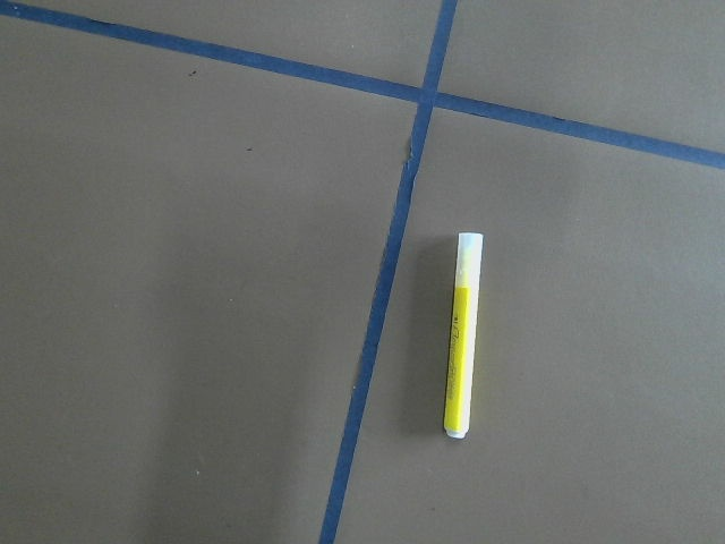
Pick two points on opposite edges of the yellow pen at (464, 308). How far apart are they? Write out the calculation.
Physical size: about 13.4 cm
Edges: (455, 437), (470, 233)
Size in pixels = sqrt((470 - 455)^2 + (437 - 233)^2) = 205 px
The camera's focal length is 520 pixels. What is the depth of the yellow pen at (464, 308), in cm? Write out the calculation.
Depth = focal length * physical size / size in pixels = 520 * 13.4 / 205 = 34.0 cm
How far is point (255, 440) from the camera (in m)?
0.35
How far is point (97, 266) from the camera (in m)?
0.36
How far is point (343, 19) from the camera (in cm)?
35.8
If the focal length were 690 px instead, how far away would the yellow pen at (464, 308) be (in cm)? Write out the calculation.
Depth = focal length * physical size / size in pixels = 690 * 13.4 / 205 = 45.1 cm
